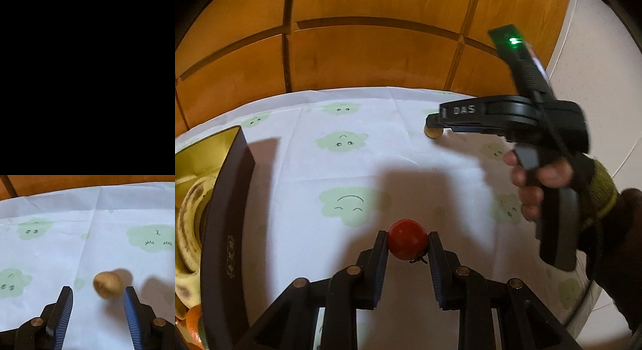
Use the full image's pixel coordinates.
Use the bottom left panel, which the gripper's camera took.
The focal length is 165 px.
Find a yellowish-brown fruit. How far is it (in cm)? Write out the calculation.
Location: (108, 283)
Edges: (94, 289), (122, 281)
Size in the image = √((122 - 94)² + (289 - 281)²) = 29 px
Actual size ≈ 2.7 cm
Distance = focal length × actual size / size in the image = 165 × 2.7 / 29 = 15.4 cm
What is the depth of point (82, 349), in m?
0.127
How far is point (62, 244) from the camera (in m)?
0.210
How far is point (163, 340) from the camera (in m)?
0.063
